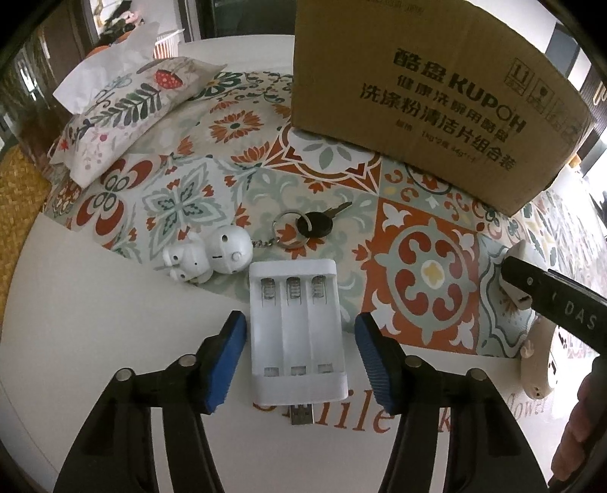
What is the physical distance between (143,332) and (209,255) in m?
0.071

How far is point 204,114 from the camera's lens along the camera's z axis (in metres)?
0.200

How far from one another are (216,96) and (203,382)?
0.946 ft

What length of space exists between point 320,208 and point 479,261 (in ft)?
0.435

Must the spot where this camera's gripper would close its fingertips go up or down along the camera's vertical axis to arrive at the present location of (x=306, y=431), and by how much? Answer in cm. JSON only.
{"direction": "down", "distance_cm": 5.9}

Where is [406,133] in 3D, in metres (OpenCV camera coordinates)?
(0.079, -0.094, 0.144)

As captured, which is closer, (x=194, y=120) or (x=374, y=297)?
(x=374, y=297)

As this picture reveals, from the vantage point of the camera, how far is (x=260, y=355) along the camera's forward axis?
0.110 m

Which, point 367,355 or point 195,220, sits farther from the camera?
point 195,220

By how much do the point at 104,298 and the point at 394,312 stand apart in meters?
0.198

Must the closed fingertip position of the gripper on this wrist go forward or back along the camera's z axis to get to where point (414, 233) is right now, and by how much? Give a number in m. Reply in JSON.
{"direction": "forward", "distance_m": 0.020}

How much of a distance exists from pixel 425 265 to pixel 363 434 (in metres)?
0.114

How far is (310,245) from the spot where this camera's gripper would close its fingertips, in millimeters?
45

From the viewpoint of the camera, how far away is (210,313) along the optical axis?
124 millimetres

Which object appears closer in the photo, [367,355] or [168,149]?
[367,355]

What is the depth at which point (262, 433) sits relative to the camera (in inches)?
3.92

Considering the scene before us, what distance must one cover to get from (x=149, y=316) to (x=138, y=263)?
0.040 meters

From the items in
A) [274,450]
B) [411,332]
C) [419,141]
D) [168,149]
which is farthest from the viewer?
[168,149]

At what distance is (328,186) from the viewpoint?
16.2cm

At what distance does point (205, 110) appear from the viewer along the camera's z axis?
0.666 feet

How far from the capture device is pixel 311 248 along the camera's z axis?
0.467ft

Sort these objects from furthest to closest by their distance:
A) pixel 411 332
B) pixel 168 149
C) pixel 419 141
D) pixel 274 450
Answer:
pixel 168 149 → pixel 419 141 → pixel 411 332 → pixel 274 450

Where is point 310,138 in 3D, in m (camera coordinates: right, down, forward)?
(0.009, -0.104, 0.183)

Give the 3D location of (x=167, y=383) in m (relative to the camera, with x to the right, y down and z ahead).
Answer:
(-0.044, 0.042, 0.060)

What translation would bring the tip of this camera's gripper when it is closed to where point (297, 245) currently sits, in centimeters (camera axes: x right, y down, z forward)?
(-0.2, -4.2, 1.2)

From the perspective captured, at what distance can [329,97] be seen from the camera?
0.459 feet

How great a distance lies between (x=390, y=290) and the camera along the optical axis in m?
0.134
